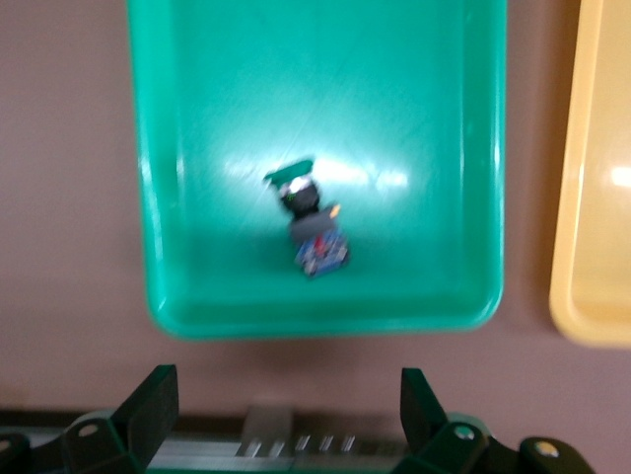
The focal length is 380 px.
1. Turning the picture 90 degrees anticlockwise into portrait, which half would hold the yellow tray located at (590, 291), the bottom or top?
top
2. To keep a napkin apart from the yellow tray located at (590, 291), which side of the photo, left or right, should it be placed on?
left
